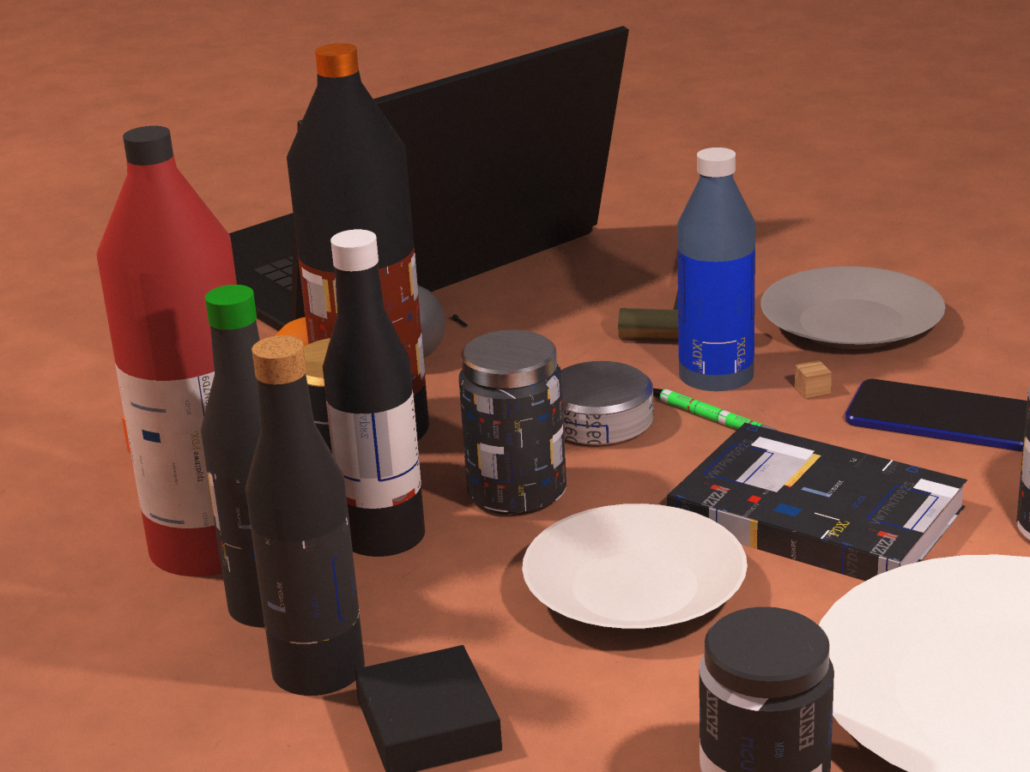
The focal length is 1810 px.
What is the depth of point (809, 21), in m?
2.348
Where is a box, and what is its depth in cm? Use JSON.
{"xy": [427, 710], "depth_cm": 108.1}
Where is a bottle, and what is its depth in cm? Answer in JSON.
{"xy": [165, 344], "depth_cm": 118.2}
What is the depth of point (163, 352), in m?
1.185
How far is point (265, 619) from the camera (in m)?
1.133
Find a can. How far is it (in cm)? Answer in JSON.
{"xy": [605, 403], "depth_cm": 138.7}
